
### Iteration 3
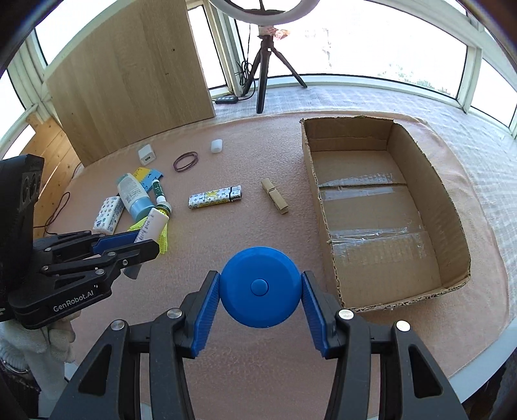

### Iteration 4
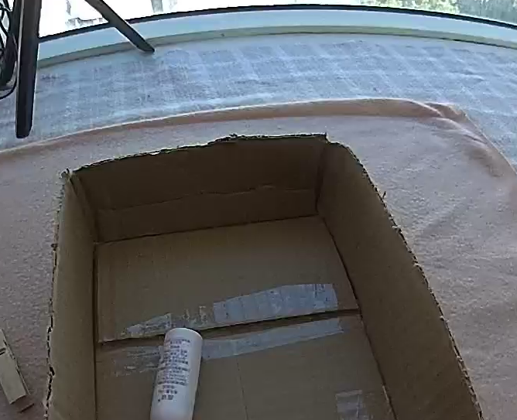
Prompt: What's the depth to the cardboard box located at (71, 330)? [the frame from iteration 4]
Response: 21.2 cm


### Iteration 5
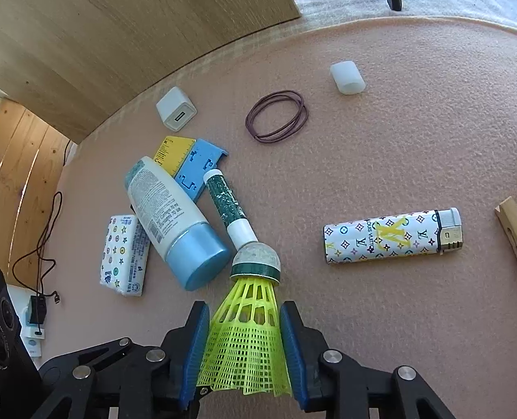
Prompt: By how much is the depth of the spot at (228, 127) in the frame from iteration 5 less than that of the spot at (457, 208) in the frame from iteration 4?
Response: 13.3 cm

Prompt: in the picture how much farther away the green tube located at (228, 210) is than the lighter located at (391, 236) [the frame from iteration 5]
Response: 5.2 cm

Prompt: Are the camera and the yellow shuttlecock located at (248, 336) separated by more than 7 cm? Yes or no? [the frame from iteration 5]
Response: yes

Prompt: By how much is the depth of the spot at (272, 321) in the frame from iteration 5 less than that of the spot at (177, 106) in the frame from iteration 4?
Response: 33.2 cm

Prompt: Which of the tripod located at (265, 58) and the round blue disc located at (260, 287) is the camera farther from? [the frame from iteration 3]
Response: the tripod

